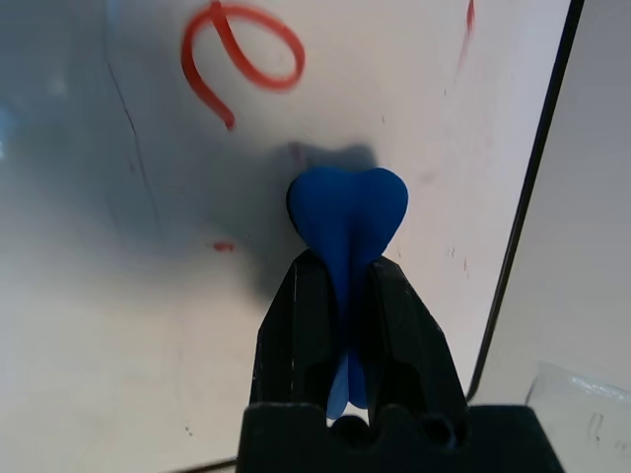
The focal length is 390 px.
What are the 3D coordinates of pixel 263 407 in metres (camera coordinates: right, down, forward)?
(-0.007, 0.028, 0.062)

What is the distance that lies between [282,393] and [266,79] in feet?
0.275

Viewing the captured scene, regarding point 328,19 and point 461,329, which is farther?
point 461,329

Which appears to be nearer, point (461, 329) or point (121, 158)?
point (121, 158)

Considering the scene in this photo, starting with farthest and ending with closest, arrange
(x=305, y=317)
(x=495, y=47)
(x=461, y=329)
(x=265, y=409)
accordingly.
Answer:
(x=461, y=329)
(x=495, y=47)
(x=305, y=317)
(x=265, y=409)

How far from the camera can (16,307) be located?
0.383ft

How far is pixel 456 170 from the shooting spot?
0.457ft

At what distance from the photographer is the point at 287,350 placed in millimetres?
83

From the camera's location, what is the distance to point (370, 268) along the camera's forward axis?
10.8cm

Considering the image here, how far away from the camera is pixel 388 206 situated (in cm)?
11.3

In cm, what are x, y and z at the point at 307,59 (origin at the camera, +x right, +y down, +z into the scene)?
(-0.1, -5.1, 11.1)

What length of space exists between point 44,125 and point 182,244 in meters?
0.049

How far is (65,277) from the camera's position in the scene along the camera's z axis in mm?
117

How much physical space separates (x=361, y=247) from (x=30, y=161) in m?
0.093

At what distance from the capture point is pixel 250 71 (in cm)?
10.9

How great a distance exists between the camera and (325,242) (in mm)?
109

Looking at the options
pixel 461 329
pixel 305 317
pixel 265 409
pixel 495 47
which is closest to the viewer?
pixel 265 409

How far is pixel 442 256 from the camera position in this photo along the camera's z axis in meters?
0.153

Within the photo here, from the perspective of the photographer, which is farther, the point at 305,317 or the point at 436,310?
the point at 436,310

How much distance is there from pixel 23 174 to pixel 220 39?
0.211 feet

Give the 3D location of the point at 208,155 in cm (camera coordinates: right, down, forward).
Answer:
(-3.0, -2.4, 11.5)

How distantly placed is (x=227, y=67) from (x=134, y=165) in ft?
0.125

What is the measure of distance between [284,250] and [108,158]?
2.38 inches
